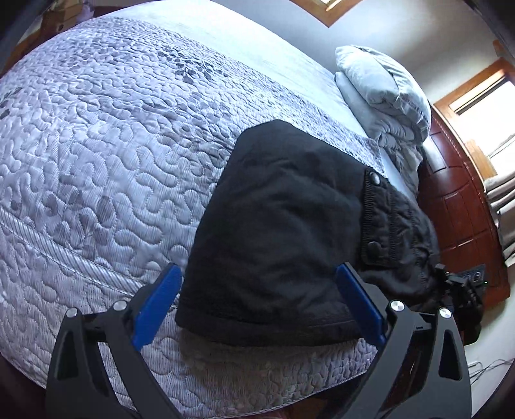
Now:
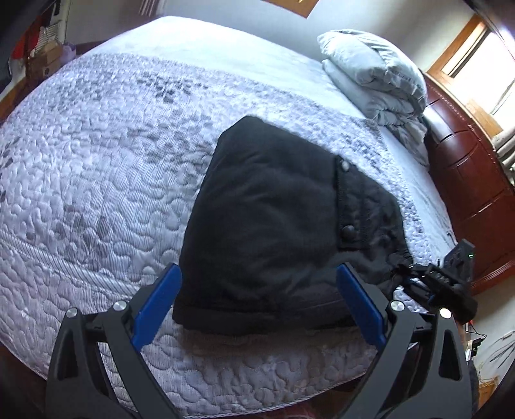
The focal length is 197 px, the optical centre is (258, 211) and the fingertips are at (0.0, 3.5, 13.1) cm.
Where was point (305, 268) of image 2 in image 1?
[322, 284]
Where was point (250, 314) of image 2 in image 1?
[259, 326]
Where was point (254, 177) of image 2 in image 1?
[279, 182]
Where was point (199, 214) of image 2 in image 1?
[217, 212]
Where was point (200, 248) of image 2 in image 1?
[213, 250]
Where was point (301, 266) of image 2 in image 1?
[318, 281]
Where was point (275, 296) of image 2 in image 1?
[287, 311]
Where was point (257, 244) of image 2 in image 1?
[275, 253]
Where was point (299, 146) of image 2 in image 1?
[331, 155]
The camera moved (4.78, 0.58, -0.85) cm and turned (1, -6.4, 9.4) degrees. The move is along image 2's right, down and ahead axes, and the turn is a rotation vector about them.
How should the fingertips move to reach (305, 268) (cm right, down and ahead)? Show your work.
In image 1: (322, 284)
Lens distortion: too large to triangulate
Depth by eye ≈ 18.3 cm
Right of the camera ≈ 4.5 cm
Down from the camera ≈ 5.5 cm
From the fingertips = (right, down, depth) - fingertips = (4.5, 5.5, 18.3) - (0.0, 3.5, 13.1) = (4.5, 2.0, 5.2) cm
Would the fingertips close on that exact spot? no
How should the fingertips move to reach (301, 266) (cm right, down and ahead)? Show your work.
In image 1: (318, 281)
Lens distortion: small
Corrected for the turn = (318, 281) rotated by (-1, 6.4, -9.4) degrees = (355, 275)
Shift in x = 355 - 301 = 54 px
Pixels from centre = 355 - 258 = 97 px
Depth = (focal length * move right - pixels from centre * move ahead) / shift = (197 * 4.78 - 97 * (-0.85)) / 54 = (941.66 - (-82.45)) / 54 = 1024.11 / 54 = 19.0 cm
Right of the camera = (x - centre x) * depth / focal length = (301 - 258) * 19.0 / 197 = 4.1 cm
Down from the camera = (y - centre y) * depth / focal length = (266 - 211) * 19.0 / 197 = 5.3 cm
From the fingertips = (right, down, depth) - fingertips = (4.1, 5.3, 19.0) - (0.0, 3.5, 13.1) = (4.1, 1.8, 5.9) cm
Would the fingertips close on that exact spot? no
